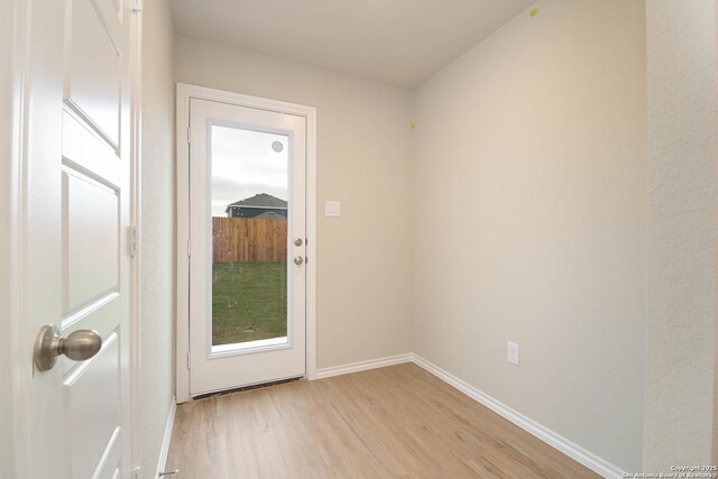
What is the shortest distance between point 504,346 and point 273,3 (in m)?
2.54

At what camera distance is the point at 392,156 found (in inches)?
114

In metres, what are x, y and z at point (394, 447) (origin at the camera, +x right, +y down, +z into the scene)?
(0.19, 1.12, 1.75)

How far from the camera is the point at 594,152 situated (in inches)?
63.6

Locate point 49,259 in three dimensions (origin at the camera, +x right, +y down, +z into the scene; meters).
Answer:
(-0.48, 0.03, 0.50)

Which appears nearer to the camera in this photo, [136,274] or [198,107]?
[136,274]

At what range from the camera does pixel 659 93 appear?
977mm

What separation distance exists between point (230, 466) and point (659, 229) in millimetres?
2023

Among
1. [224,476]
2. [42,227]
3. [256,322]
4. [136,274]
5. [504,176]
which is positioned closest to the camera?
[42,227]

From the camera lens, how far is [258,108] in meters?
2.41

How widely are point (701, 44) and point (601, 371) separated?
138cm

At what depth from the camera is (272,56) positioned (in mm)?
2455

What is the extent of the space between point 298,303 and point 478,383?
1.43m

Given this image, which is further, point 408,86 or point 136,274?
point 408,86

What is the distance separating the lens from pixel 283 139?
2535 mm

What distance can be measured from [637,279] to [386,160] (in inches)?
77.0

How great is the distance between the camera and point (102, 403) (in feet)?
2.50

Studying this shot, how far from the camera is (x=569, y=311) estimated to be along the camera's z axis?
1724 millimetres

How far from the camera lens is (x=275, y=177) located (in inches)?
99.0

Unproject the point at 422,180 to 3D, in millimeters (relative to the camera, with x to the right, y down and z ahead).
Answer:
(567, -532, 2891)

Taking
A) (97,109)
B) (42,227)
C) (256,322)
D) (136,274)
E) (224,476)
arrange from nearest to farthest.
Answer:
(42,227)
(97,109)
(136,274)
(224,476)
(256,322)

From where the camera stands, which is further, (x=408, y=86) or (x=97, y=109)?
(x=408, y=86)

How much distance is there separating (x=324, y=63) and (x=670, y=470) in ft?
9.37
